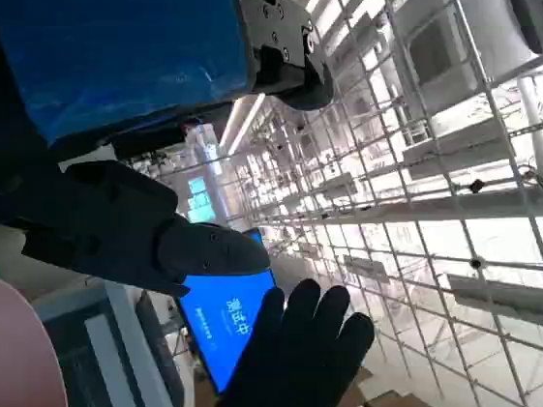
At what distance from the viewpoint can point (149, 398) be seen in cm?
102.6

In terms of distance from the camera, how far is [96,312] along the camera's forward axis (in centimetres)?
104.9

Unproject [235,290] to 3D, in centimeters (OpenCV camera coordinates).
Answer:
(-12.0, 28.8, 125.9)

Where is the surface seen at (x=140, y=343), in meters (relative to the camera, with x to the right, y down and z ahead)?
(-0.362, 0.388, 1.036)

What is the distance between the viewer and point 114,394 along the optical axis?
101.2cm

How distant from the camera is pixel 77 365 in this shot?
3.374ft

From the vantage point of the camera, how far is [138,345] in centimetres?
103.4

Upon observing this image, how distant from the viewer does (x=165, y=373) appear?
3.754 ft

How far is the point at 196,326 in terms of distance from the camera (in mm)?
1204

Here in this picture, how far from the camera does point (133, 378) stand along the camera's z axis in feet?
3.39

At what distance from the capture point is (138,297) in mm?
1183
